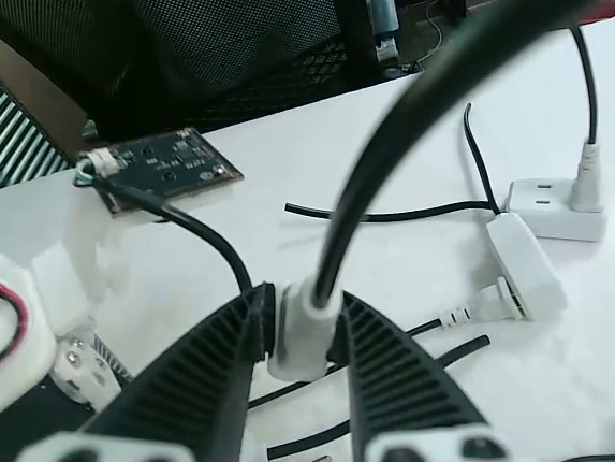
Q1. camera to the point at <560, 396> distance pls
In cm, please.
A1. 21.4 cm from the camera.

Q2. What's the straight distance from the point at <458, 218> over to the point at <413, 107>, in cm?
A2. I'd say 24.7 cm.

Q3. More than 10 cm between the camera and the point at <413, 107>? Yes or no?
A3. no

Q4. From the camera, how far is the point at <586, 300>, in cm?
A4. Close to 24.0 cm.

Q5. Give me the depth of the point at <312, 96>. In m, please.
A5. Maybe 0.743 m.

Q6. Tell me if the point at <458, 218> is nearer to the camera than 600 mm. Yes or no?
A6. yes

